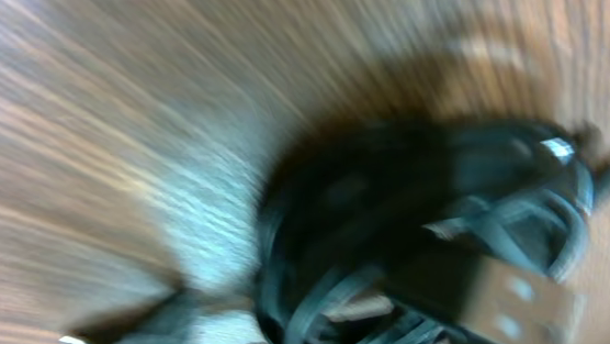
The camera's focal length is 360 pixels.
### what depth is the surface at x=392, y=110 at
72 millimetres

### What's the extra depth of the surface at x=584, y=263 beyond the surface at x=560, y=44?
103 millimetres

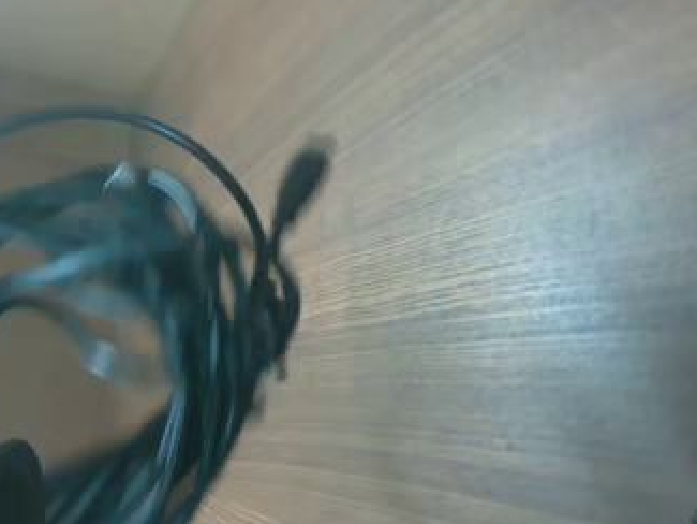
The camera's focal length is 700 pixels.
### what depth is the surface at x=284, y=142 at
505 millimetres

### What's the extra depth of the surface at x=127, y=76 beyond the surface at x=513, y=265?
664 millimetres

